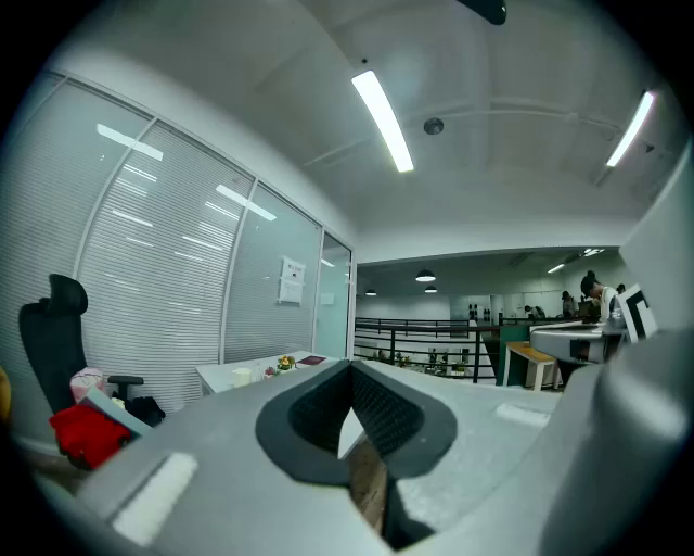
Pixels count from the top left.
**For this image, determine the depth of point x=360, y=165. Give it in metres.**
~2.278 m.

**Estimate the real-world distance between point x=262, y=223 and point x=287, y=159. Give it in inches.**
~36.9 in.

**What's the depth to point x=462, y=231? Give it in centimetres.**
~222.2 cm.

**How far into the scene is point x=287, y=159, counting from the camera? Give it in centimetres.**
~164.2 cm.

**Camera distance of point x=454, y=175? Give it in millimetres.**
~2337 mm.

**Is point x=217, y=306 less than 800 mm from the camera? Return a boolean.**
False

